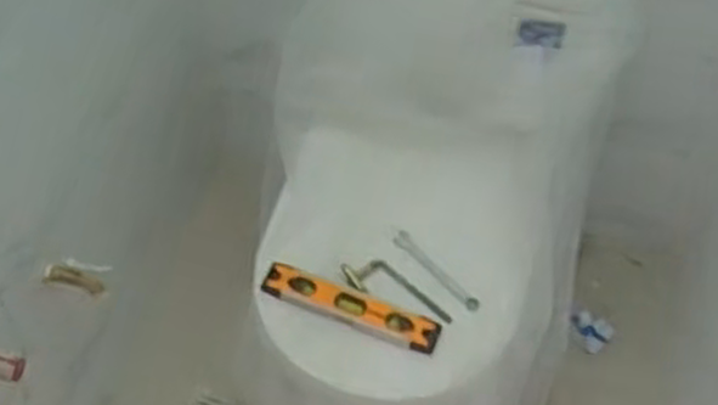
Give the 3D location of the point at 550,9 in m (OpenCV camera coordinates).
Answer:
(0.240, -0.241, 1.189)

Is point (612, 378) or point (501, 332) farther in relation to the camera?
point (612, 378)

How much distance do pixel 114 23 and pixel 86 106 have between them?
0.110m

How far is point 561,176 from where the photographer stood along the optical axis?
3.946 ft

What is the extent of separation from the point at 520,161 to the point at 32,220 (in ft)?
1.947

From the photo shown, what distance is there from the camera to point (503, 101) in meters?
1.213

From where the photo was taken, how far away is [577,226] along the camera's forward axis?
50.93 inches

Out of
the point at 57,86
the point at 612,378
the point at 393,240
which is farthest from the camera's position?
the point at 612,378

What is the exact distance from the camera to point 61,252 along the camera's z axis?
1.185 meters

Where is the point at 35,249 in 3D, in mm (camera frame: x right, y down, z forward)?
(-381, 56, 1134)

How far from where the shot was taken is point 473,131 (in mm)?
1222

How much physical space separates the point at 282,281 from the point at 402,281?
148mm

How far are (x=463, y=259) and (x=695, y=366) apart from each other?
0.335 meters

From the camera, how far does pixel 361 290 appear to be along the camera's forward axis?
1167 mm

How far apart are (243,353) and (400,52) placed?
24.13 inches

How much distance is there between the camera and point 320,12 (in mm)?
1222

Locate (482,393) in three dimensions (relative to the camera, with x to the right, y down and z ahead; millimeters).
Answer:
(147, 226, 1138)

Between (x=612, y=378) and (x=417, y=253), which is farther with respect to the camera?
(x=612, y=378)

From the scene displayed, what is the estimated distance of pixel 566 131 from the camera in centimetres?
119.8

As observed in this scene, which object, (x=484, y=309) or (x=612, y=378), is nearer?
(x=484, y=309)

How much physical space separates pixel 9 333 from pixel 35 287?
67 millimetres

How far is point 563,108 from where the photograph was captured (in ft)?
3.919

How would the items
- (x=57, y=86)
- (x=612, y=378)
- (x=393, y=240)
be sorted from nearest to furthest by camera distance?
1. (x=57, y=86)
2. (x=393, y=240)
3. (x=612, y=378)
